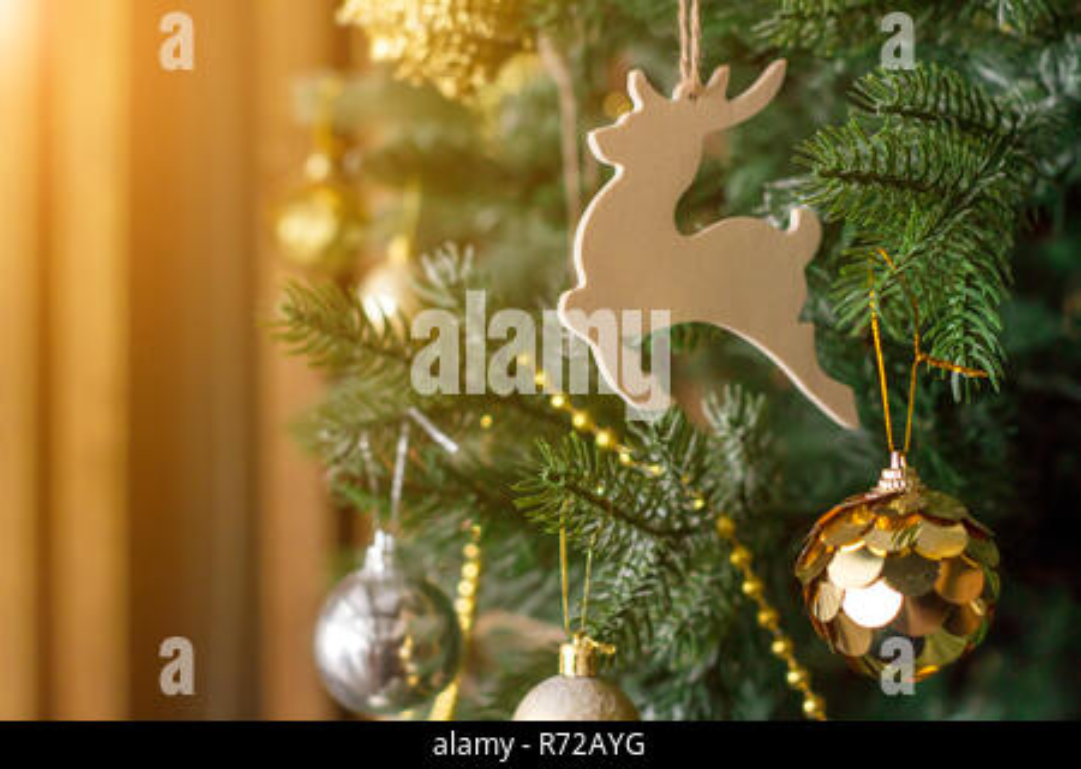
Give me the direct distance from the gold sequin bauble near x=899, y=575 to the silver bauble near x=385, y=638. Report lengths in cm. 22.7 centimeters.
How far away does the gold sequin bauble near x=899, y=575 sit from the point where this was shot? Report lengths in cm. 51.2 centimeters.
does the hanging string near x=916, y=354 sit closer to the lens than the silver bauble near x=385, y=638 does Yes.
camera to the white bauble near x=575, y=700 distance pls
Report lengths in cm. 54.6 centimeters.
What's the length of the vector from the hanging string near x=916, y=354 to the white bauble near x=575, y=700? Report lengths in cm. 16.1 centimeters.
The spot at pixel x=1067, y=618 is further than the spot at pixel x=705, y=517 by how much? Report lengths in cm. 24.5 centimeters.
